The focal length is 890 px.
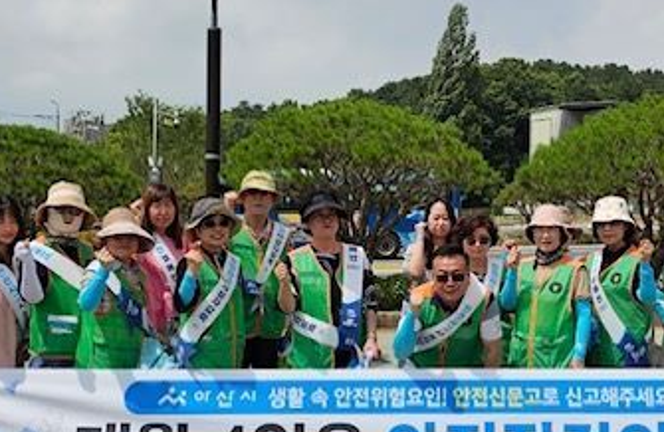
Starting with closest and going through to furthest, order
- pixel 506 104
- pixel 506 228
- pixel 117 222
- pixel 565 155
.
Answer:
1. pixel 117 222
2. pixel 565 155
3. pixel 506 228
4. pixel 506 104

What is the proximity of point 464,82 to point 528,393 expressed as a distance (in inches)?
2304

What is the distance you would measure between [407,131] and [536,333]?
7571 millimetres

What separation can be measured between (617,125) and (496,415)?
7.85 meters

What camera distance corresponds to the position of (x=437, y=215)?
5.25 metres

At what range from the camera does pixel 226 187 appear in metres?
13.1

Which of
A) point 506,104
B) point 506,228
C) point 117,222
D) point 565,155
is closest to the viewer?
point 117,222

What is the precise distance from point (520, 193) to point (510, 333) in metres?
7.60

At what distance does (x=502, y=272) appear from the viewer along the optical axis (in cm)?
481

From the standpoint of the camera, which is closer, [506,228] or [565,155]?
[565,155]

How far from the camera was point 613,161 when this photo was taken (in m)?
11.1

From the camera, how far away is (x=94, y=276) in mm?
4344

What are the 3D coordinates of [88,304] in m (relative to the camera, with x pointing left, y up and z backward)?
(1.16, -0.42, -4.36)

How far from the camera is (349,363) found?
477cm

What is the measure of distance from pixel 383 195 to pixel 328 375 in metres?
8.11

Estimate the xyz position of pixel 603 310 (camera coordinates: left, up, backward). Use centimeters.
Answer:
(-140, -48, -452)

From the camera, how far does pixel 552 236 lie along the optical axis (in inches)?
181

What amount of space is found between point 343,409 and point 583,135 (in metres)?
8.20

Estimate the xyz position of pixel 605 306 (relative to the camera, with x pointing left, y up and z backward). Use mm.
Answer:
(-1405, -464, -4521)

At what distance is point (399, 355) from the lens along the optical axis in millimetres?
4346

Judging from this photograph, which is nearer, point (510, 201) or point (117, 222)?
point (117, 222)

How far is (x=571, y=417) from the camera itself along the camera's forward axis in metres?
4.32
